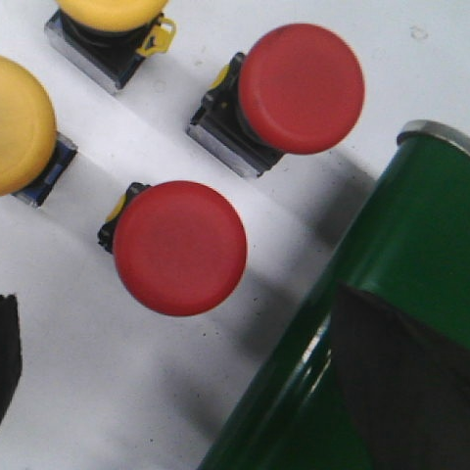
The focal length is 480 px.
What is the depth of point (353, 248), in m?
0.15
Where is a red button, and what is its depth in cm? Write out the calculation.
Position in the image: (179, 239)
Opposite edges: (180, 181), (180, 315)
Size in pixels = 315 - 181 = 134 px
Real size ≈ 3.7 cm
Depth = focal length × real size / size in pixels = 480 × 3.7 / 134 = 13.3 cm
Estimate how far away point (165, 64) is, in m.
0.21
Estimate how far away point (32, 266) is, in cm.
19.8
